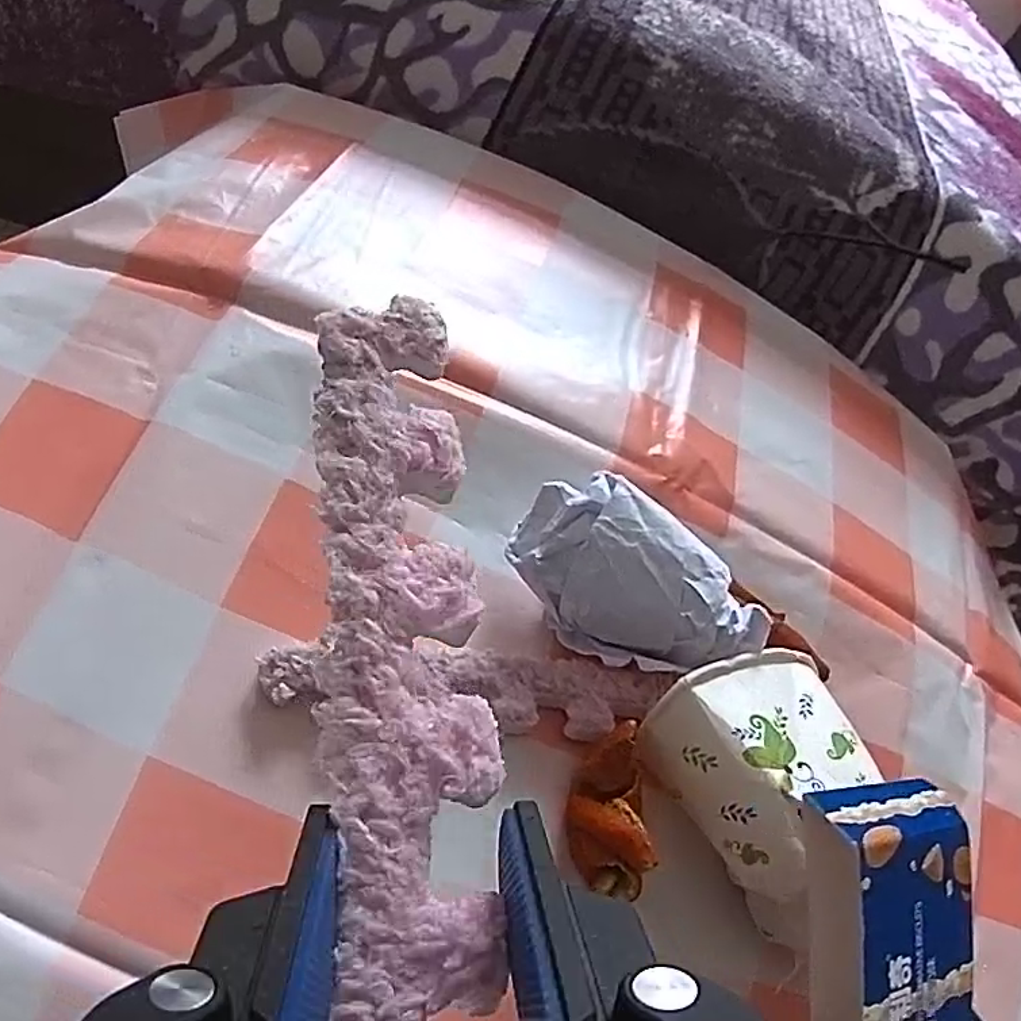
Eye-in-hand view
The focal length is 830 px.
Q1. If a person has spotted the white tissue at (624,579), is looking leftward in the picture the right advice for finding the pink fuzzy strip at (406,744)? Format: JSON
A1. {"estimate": "yes"}

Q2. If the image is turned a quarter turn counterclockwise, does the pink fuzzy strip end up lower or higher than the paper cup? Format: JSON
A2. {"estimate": "lower"}

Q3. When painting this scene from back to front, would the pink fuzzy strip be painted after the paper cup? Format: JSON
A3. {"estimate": "yes"}

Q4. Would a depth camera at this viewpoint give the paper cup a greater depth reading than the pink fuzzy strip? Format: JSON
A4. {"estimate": "yes"}

